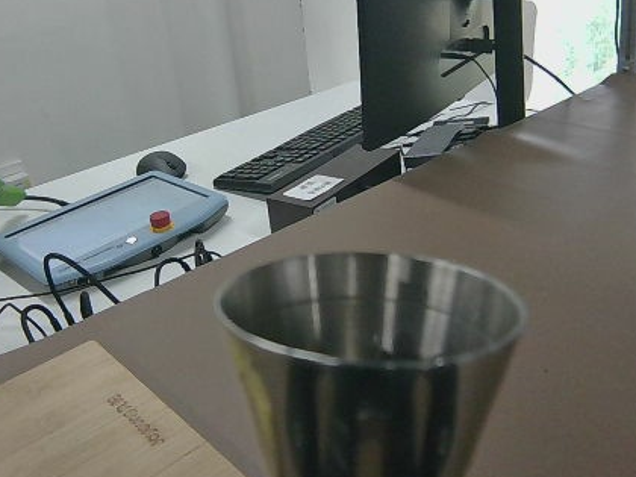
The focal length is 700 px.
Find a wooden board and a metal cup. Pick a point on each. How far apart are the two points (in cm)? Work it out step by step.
Wooden board: at (71, 441), depth ≈ 47.6 cm
Metal cup: at (367, 368), depth ≈ 9.0 cm
Offset across the image ≈ 22.8 cm
Depth offset = 47.6 − 9.0 = 38.6 cm
Total distance = √(offset across the image² + depth offset²) = √(22.8² + 38.6²) = 44.8 cm
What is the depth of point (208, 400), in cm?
52.5
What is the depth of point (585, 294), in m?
0.603
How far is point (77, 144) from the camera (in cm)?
267.4
